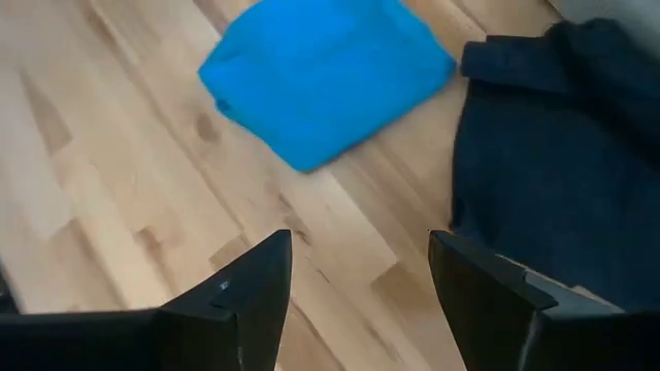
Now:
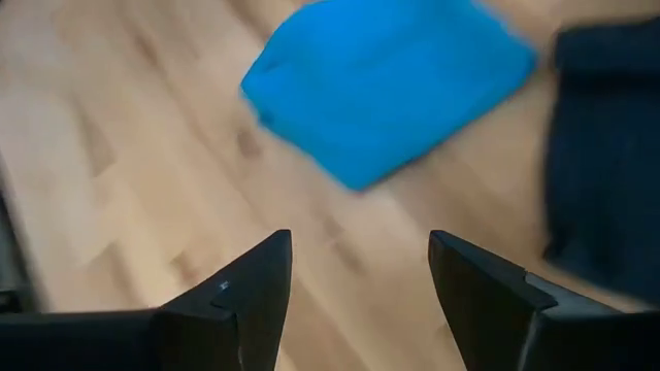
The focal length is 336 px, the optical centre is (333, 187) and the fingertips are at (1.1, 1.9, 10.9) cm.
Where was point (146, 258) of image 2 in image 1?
[111, 232]
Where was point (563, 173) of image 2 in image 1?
[465, 165]
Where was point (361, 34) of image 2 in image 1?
[308, 34]
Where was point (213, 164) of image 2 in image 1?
[174, 145]
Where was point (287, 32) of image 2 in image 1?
[241, 27]
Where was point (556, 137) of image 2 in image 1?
[462, 136]
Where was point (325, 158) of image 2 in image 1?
[276, 143]
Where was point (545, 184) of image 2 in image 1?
[453, 173]
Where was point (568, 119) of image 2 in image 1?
[471, 121]
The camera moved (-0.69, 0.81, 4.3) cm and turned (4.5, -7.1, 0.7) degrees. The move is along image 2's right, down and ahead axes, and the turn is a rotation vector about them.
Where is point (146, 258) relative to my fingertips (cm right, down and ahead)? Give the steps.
Match in image 1: (111, 232)
Lens distortion: small, but there's too little parallax to triangulate reliably
Estimated depth ~ 30.1 cm
Right of the camera ~ -16.9 cm
Down from the camera ~ 6.4 cm
Offset = (right, down, depth) - fingertips = (-16.9, 6.4, 30.1) - (1.1, 1.9, 10.9) = (-18.0, 4.5, 19.2) cm
Is that point where the fingertips would close? no
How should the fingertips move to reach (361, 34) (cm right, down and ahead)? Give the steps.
Match in image 1: (308, 34)
Lens distortion: small
With the camera's turn undone = (308, 34) rotated by (-4.5, 7.1, -0.7) degrees = (348, 65)
Disparity in y = 65 - 34 = 31 px
Pixels from centre = 65 - 187 = -122 px
Depth = (focal length * move down - pixels from centre * move ahead) / disparity = (336 * 0.81 - (-122) * 4.3) / 31 = (272.16 - (-524.6)) / 31 = 796.76 / 31 = 25.7 cm
Right of the camera = (x - centre x) * depth / focal length = (361 - 333) * 25.7 / 336 = 2.1 cm
Down from the camera = (y - centre y) * depth / focal length = (34 - 187) * 25.7 / 336 = -11.7 cm
Offset = (right, down, depth) - fingertips = (2.1, -11.7, 25.7) - (1.1, 1.9, 10.9) = (1.0, -13.6, 14.8) cm
Is that point where the fingertips would close? no
